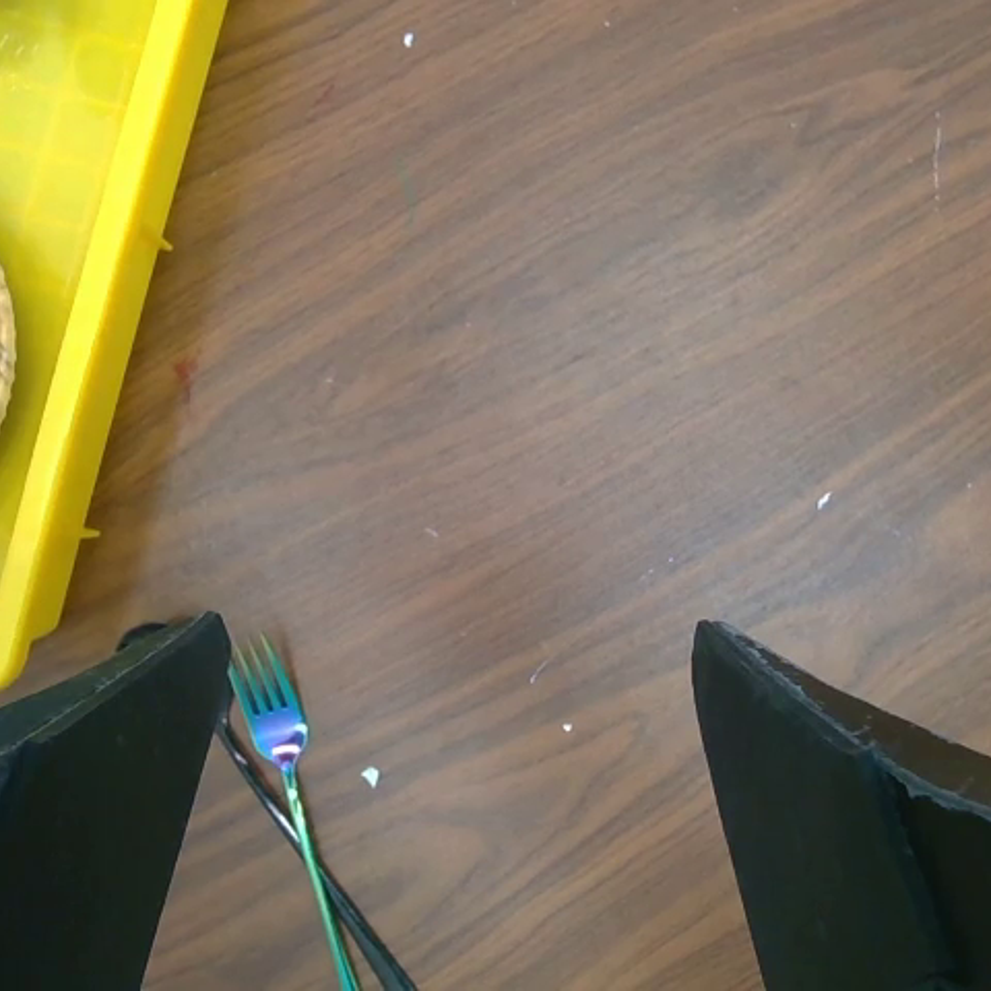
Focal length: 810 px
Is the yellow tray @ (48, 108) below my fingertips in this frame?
no

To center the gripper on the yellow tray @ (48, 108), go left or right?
left

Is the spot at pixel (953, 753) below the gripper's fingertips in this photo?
yes

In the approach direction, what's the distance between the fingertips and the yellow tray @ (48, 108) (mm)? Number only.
277

